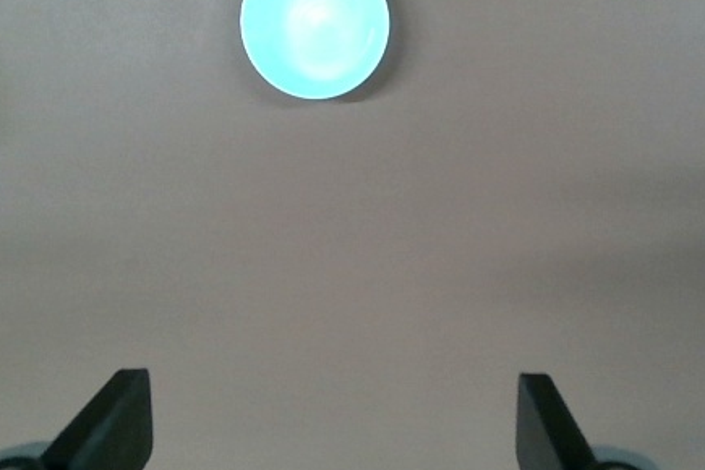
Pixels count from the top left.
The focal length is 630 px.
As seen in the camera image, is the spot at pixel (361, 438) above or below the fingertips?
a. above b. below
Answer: b. below
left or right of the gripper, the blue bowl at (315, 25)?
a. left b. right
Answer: a. left
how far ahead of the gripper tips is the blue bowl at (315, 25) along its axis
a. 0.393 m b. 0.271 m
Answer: a. 0.393 m
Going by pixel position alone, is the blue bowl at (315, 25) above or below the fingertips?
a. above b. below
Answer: a. above
